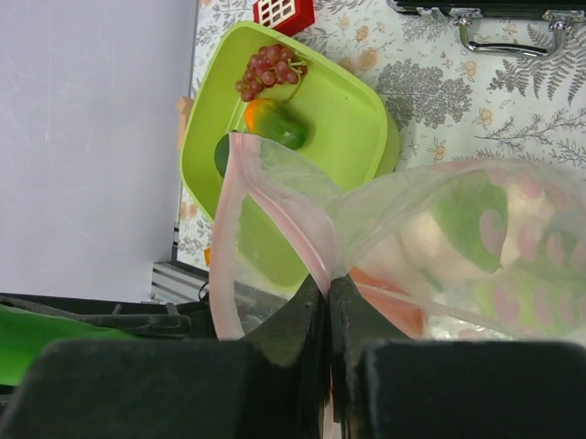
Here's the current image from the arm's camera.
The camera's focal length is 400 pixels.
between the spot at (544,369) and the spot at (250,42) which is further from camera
the spot at (250,42)
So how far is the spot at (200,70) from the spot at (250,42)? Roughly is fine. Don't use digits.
twenty-two centimetres
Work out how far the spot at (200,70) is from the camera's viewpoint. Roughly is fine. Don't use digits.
seventy-eight centimetres
